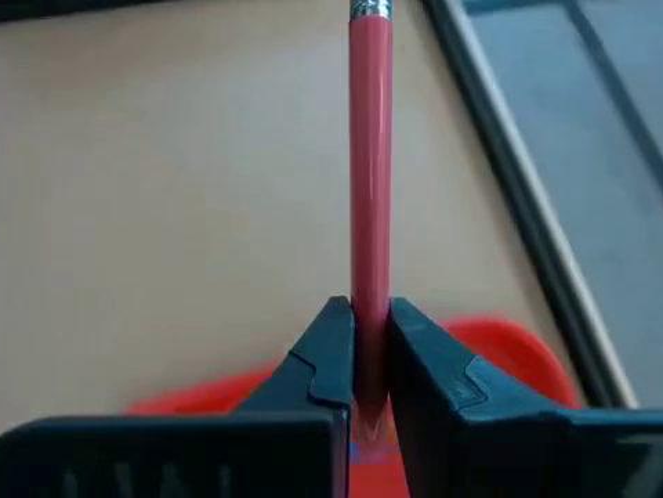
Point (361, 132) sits 9.3 cm from the camera.
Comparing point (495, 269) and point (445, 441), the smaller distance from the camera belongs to point (445, 441).
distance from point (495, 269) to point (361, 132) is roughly 32.0 cm
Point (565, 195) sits 146.2 cm from the camera.
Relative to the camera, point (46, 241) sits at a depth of 34.4 cm.
